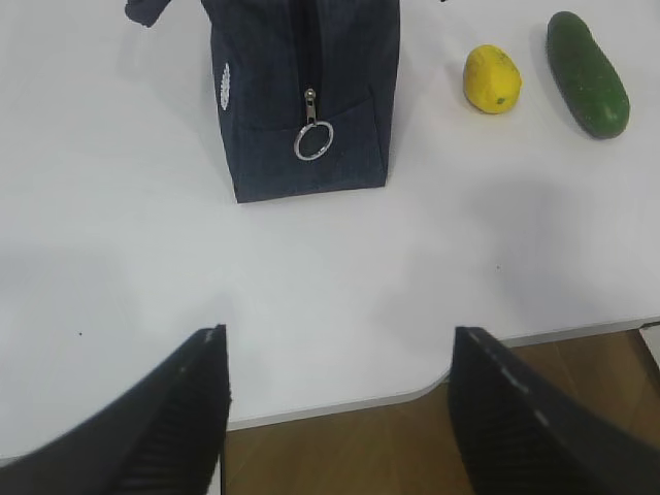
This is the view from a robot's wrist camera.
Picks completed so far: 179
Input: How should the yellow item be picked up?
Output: Grip it gently around its sides so it isn't squashed or sent rolling.
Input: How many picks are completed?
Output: 179 picks
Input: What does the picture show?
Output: A white table seen from above holds a dark navy fabric bag with a zipper pull ring, a yellow lemon-like item and a dark green cucumber-like item, with two blurry dark gripper fingers at the bottom edge.
Input: What depth would a depth sensor at the camera report for the navy fabric lunch bag near column 300, row 93? Answer in a sentence.
Output: The depth of the navy fabric lunch bag near column 300, row 93 is 35.7 centimetres.
Input: Is the spot at pixel column 653, row 159 more remote from the camera than the spot at pixel column 348, row 58?
Output: yes
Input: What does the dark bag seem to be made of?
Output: It seems to be made of dark navy fabric.
Input: Depth estimate for the spot at pixel column 131, row 249, please. Answer in a sentence.
Output: The z-distance from the camera to the spot at pixel column 131, row 249 is 41.2 centimetres.
